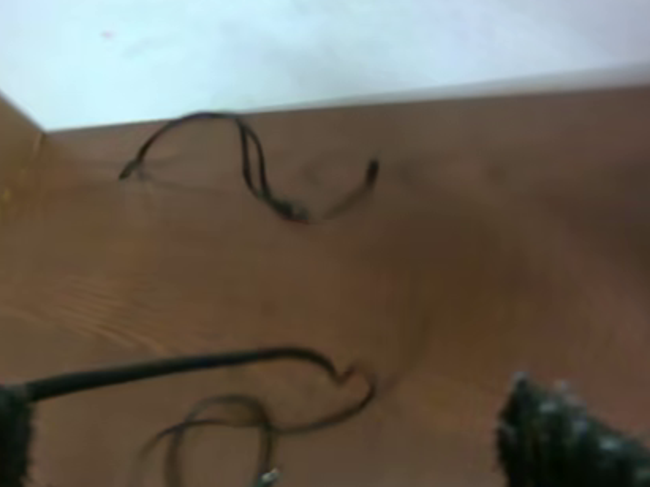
Seen from the camera, the surface at (200, 275) lies at a depth of 597 mm.
The surface at (65, 158) sits 839 mm from the camera.
From the look of it, the surface at (318, 356) is 495 mm from the camera.
The camera is separated from the surface at (413, 5) by 501 mm.
The distance from the camera to the surface at (19, 279) comes out to 725 mm.
The camera sees the surface at (272, 263) at a depth of 569 mm.
Measured from the camera, the surface at (207, 294) is 579 mm away.
